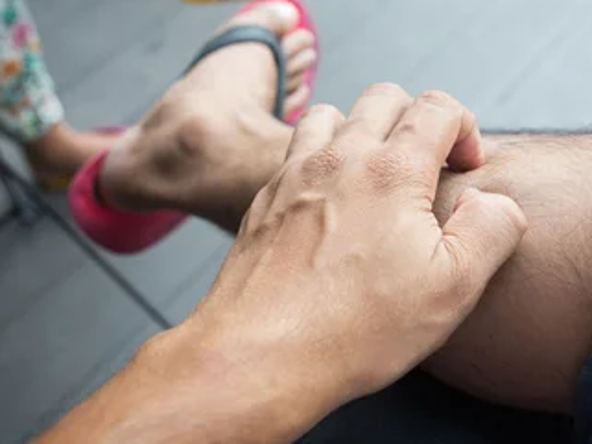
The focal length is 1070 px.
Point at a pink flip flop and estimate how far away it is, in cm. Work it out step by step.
Position in the image: (166, 222)
Opposite edges: (93, 240), (303, 4)
Size in the image = sqrt((303 - 93)**2 + (240 - 4)**2) = 316 px
Physical size ~ 27.9 cm
Depth = focal length * physical size / size in the image = 1070 * 27.9 / 316 = 94.5 cm
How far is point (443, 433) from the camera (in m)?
0.655
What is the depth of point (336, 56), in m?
1.236
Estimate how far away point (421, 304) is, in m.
0.589
